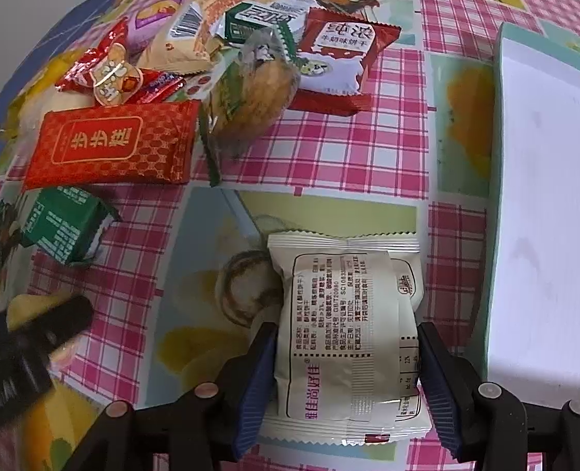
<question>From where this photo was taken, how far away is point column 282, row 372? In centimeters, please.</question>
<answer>10.1</answer>
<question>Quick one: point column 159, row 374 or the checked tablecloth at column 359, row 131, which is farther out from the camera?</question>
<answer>checked tablecloth at column 359, row 131</answer>
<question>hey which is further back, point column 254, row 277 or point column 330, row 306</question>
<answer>point column 254, row 277</answer>
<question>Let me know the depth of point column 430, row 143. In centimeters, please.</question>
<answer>14.3</answer>
